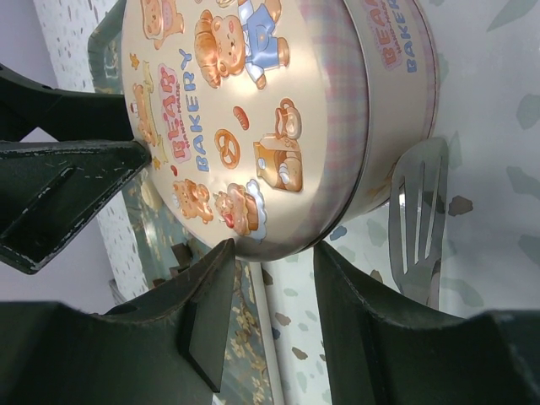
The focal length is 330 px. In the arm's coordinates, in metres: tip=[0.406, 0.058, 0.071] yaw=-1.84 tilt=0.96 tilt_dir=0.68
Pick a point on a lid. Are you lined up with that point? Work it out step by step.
Lid: at (246, 90)
Going straight down, the gripper lands at: (273, 247)
Error right in the image ~ 0.000 m
Error up in the image ~ 0.066 m
Image right, in the arm's axes = (cos(yaw), sin(yaw)) = (cos(-1.84), sin(-1.84)) = (-0.266, -0.964)
Image up, in the arm's axes = (-sin(yaw), cos(yaw)) = (0.964, -0.266)
Move = error right * image right + error up * image up = 0.000 * (-0.266, -0.964) + 0.066 * (0.964, -0.266) = (0.064, -0.018) m
Goal = tip + move = (0.406, 0.058) + (0.064, -0.018) = (0.470, 0.040) m
Length of the move = sqrt(0.064**2 + (-0.018)**2) = 0.066 m
Lined up (within 0.02 m)? 0.066 >= 0.02, so no
